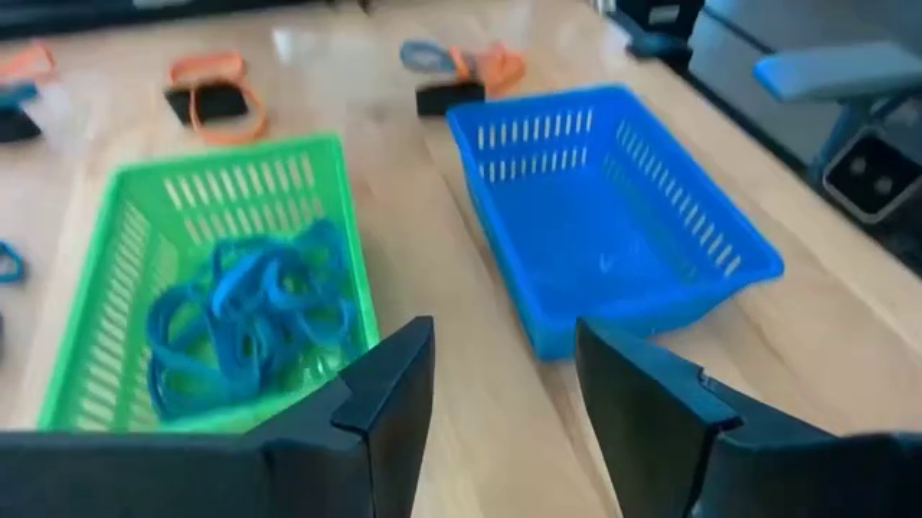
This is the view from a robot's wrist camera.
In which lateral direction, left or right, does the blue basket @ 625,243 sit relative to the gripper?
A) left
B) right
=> B) right
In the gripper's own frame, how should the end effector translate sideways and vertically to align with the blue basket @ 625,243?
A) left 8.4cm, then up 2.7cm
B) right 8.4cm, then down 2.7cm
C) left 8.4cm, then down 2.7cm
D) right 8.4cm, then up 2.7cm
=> B) right 8.4cm, then down 2.7cm
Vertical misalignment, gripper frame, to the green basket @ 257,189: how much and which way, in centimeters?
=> Up 0.7cm
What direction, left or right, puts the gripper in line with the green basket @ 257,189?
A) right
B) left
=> B) left
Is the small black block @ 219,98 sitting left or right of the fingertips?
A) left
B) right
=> A) left
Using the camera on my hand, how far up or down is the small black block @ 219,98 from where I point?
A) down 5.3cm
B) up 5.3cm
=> B) up 5.3cm
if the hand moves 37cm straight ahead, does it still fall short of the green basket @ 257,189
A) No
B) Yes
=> A) No
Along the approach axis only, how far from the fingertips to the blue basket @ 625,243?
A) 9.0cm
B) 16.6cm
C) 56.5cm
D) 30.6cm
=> B) 16.6cm
